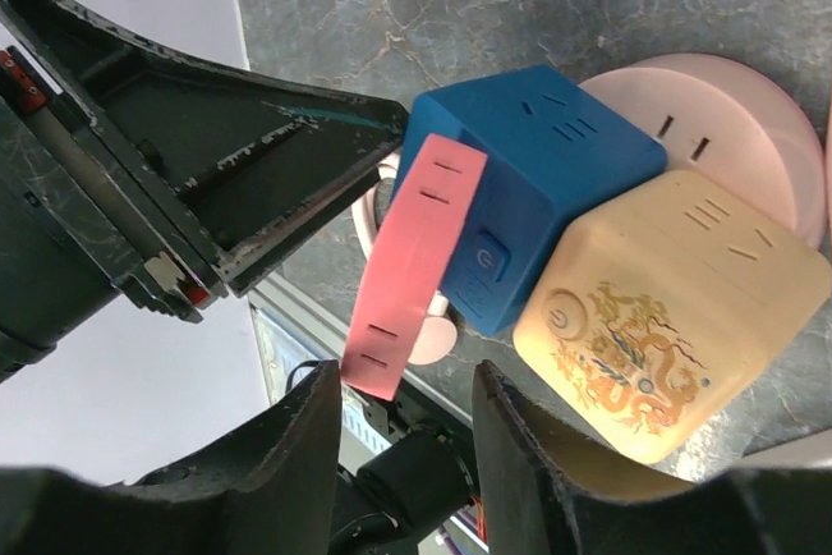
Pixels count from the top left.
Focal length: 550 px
### If a sheet slid horizontally across the camera's lens and covered the blue cube socket before the plug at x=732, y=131, which side did it come in from, right or left?
left

### If a hook dragged the blue cube socket horizontally until it lined up with the picture's centre, would it move left or right?
left

### Suppose the plug gets bumped rightward in the photo. Does that move it toward the centre?
no

